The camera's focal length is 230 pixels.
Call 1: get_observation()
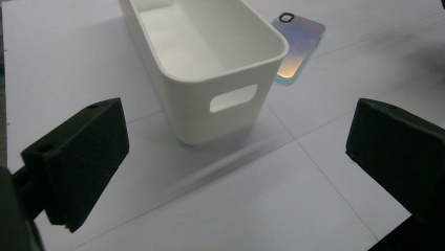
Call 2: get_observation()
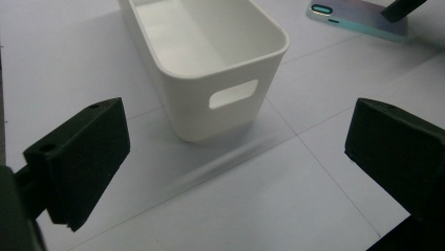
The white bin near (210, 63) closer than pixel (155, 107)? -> no
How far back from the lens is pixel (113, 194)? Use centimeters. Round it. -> 19 centimetres
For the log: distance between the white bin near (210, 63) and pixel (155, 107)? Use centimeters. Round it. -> 9 centimetres
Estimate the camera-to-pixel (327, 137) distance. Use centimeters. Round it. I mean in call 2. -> 23 centimetres
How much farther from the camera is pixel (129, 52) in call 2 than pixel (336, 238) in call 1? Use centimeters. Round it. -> 10 centimetres
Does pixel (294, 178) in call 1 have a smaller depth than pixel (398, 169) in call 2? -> no
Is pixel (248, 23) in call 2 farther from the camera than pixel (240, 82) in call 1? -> yes
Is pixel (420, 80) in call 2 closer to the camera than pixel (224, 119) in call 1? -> no
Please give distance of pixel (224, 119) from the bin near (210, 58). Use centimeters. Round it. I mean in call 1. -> 13 centimetres
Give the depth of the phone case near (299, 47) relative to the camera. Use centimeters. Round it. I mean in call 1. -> 32 centimetres
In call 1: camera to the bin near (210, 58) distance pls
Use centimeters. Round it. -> 29 centimetres
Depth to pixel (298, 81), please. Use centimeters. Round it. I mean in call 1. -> 29 centimetres
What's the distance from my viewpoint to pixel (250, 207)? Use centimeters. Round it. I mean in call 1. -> 19 centimetres
